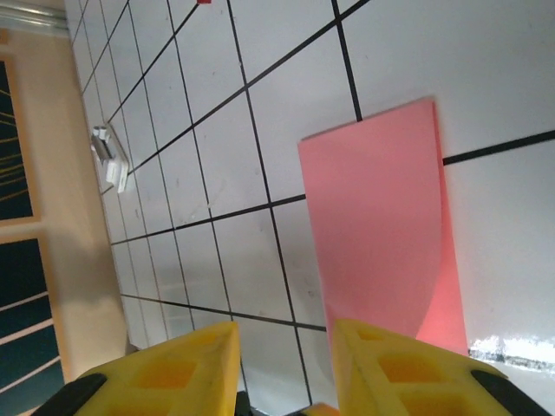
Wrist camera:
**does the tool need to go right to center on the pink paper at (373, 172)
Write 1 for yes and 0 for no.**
1

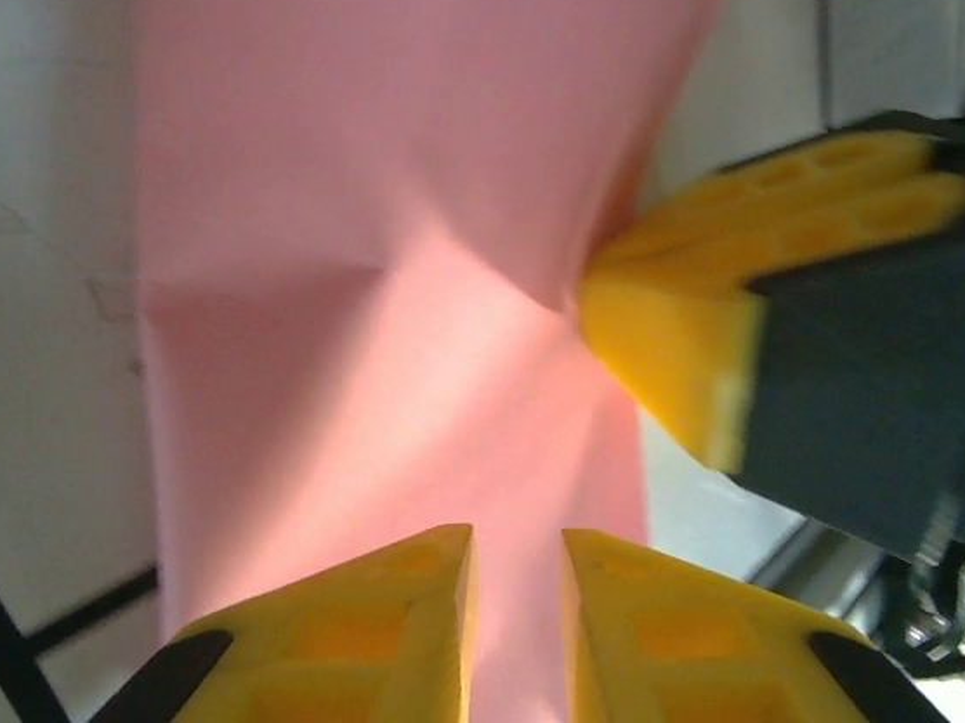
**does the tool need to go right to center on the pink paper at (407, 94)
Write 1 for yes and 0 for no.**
0

